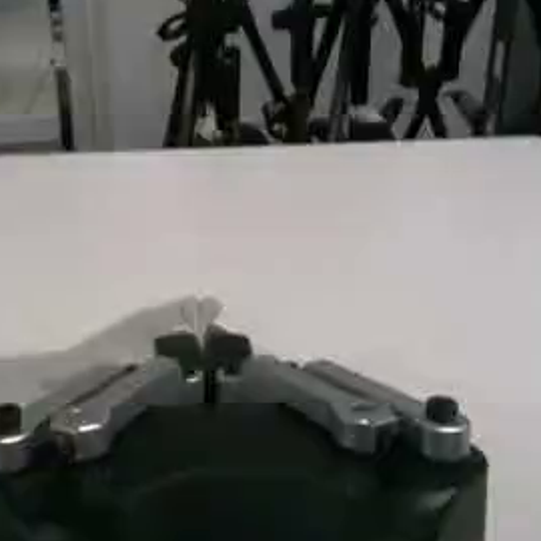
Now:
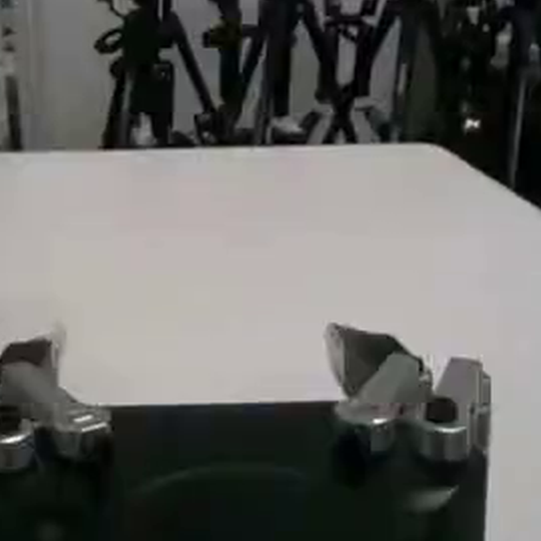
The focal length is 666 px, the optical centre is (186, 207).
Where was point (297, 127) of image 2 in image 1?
[378, 115]
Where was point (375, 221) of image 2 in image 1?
[479, 236]
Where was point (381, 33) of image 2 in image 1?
[473, 8]
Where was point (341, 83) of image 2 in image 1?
[427, 65]
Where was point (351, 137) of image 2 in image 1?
[439, 126]
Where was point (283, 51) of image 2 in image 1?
[362, 32]
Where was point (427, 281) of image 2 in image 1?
out of view
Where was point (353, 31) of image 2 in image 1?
[441, 7]
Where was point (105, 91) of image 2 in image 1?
[168, 82]
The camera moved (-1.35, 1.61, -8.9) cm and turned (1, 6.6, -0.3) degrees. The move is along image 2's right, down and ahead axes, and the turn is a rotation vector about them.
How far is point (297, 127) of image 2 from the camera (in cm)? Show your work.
Same point in image 1: (378, 115)
Lens distortion: small
Corrected for the turn = (378, 115) rotated by (-1, -6.6, 0.3) degrees = (297, 130)
Disparity in y = 130 - 127 = 3 px, too small to triangulate
Depth ≈ 137.1 cm
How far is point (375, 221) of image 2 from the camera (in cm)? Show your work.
Same point in image 1: (479, 236)
Lens distortion: small
Corrected for the turn = (479, 236) rotated by (-1, -6.6, 0.3) degrees = (392, 247)
Disparity in y = 247 - 221 = 26 px
Pixels from centre = 247 - 207 = 40 px
Depth = (focal length * move down - pixels from centre * move ahead) / disparity = (666 * 1.61 - 40 * (-8.9)) / 26 = (1072.26 - (-356)) / 26 = 1428.26 / 26 = 54.9 cm
